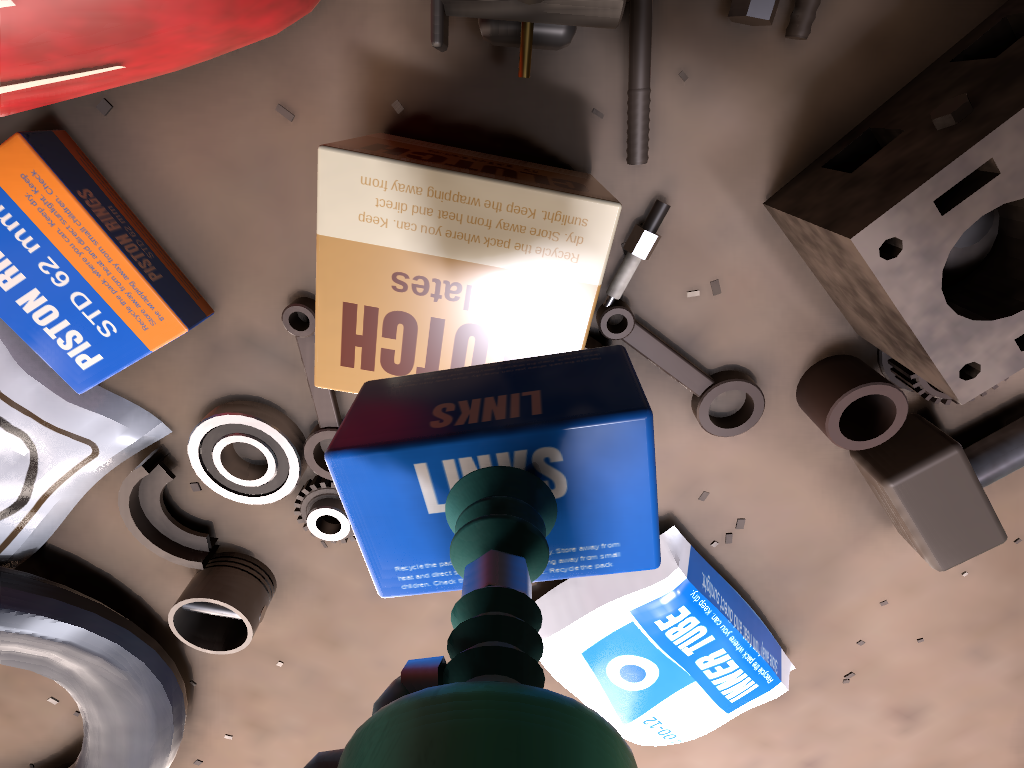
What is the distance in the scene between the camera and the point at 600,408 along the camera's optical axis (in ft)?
0.366

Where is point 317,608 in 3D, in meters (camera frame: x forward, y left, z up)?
(0.506, 0.182, -0.210)

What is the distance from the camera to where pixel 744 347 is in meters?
0.380

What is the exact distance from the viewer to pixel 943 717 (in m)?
0.571

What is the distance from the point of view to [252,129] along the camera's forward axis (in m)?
0.320

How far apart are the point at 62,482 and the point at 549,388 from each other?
45.9cm

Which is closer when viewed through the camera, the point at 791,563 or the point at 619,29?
the point at 619,29

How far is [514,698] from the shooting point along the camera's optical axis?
0.205ft

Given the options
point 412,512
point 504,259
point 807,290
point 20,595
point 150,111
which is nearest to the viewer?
point 412,512

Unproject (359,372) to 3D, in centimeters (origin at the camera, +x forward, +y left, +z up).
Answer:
(27.0, 7.6, 0.6)

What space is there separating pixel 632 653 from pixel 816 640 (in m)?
0.204

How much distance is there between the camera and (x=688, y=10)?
0.291 metres

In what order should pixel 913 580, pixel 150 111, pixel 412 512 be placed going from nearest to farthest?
1. pixel 412 512
2. pixel 150 111
3. pixel 913 580

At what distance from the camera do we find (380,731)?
63mm

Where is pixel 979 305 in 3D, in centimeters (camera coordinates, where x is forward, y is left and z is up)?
(27.9, -24.0, 4.0)

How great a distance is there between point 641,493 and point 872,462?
0.358 m

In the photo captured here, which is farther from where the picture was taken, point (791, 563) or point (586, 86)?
point (791, 563)

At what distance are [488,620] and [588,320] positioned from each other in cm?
18.7

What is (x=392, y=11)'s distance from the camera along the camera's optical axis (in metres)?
0.292

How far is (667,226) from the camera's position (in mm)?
343

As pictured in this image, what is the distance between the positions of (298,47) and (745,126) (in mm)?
258

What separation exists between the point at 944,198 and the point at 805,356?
0.491 ft
